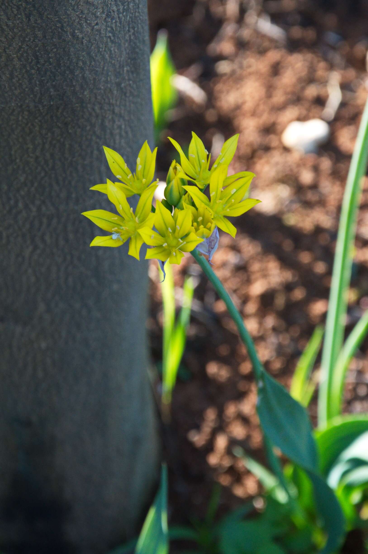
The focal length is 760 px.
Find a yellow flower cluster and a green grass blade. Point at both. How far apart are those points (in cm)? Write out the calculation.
Yellow flower cluster: at (177, 205), depth: about 23.7 cm
Green grass blade: at (174, 338), depth: about 36.7 cm
Offset in the image plane: about 5.2 cm
Depth offset = 36.7 - 23.7 = 13.0 cm
Straight-line distance = sqrt(offset in the image plane^2 + depth offset^2) = sqrt(5.2^2 + 13.0^2) = 14.0 cm
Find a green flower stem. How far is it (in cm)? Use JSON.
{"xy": [250, 353], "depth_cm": 26.8}
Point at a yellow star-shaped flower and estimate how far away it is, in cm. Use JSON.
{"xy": [123, 220], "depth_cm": 24.4}
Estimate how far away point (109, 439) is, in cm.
33.2
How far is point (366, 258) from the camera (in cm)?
45.4
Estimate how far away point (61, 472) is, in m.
0.331
